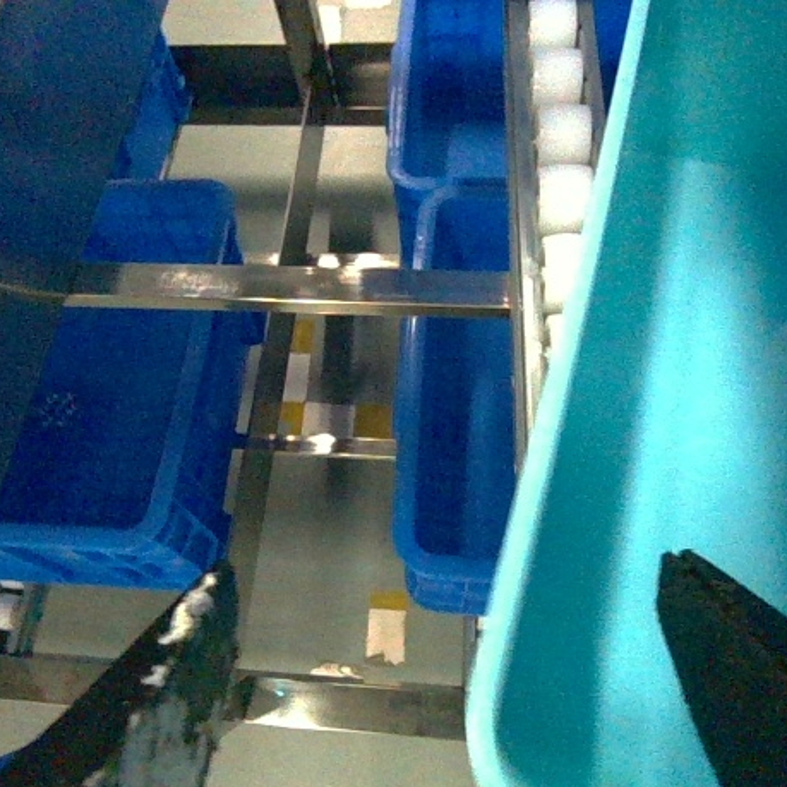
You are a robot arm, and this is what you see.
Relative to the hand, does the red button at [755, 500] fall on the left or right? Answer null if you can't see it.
null
Could you estimate how far the bin at [756, 343] is from the fingertips of the gripper? Answer null if you can't see it.
0.178 m
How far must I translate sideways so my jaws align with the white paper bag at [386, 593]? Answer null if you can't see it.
null
